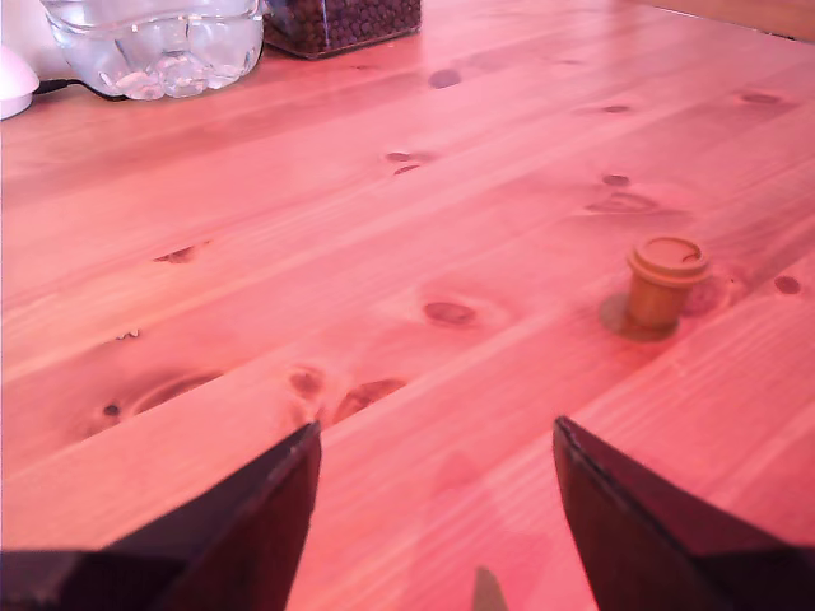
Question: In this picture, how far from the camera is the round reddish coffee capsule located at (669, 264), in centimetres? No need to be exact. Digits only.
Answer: 22

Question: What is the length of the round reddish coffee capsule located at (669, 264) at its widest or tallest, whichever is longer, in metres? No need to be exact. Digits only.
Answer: 0.04

